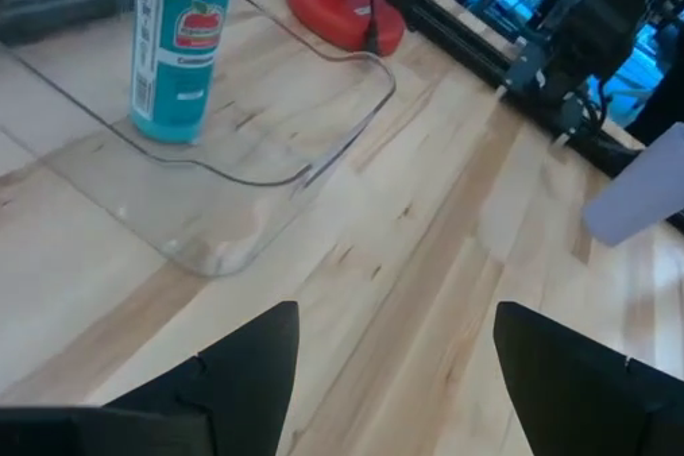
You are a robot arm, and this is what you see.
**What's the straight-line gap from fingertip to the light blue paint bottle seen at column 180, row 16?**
approx 22.6 centimeters

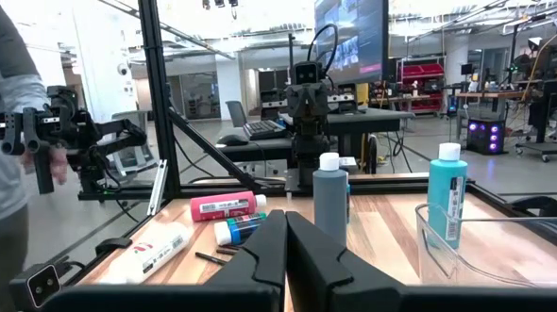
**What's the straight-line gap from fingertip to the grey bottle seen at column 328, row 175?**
approx 34.7 centimeters

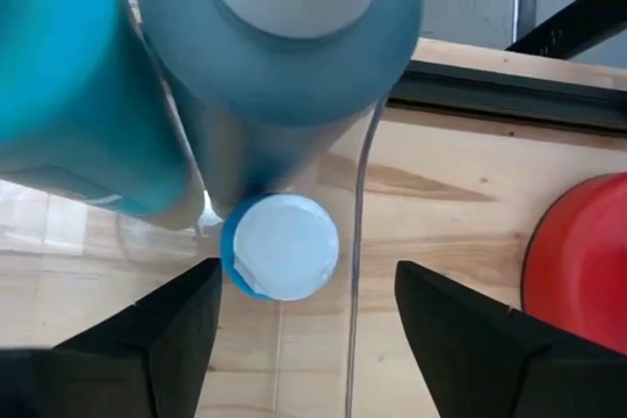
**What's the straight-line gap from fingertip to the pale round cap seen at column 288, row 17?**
approx 7.3 centimeters

